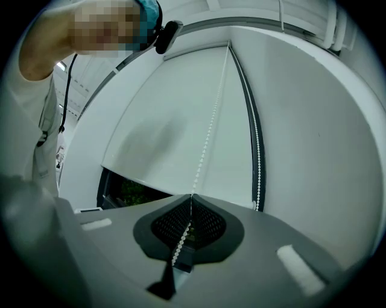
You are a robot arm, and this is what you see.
which farther the blind near (169, 132) or the point at (130, 143):
the point at (130, 143)
range to the point at (248, 122):
0.253m
proximity winner the point at (224, 206) vs the point at (190, 125):
the point at (224, 206)
true distance the blind near (169, 132) to the point at (207, 139):
0.145m
est. distance the point at (130, 143) to the point at (226, 215):
0.454m
range to the point at (207, 139):
0.273m
the point at (226, 215) distance from lens:
0.060m
distance from camera to the point at (156, 97):
0.443m
